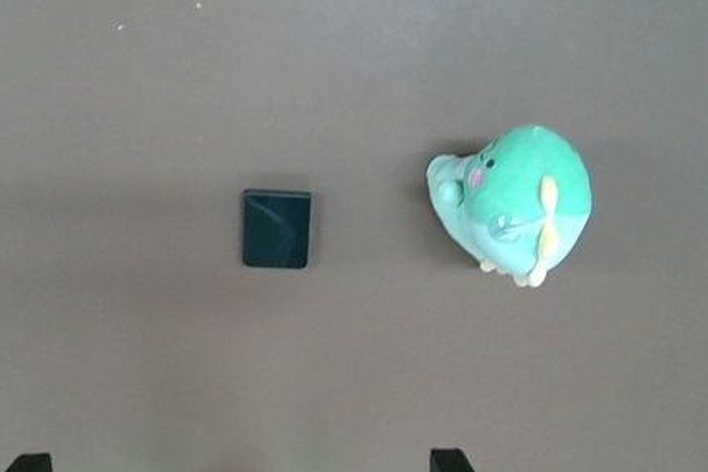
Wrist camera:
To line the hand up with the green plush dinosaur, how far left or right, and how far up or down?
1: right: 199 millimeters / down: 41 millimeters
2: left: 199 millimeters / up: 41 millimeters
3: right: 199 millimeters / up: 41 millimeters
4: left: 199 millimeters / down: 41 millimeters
3
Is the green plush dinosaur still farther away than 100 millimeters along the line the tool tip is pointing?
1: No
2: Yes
2
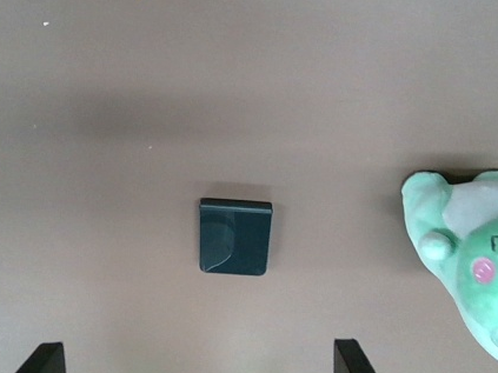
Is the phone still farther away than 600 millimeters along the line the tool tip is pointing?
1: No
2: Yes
1
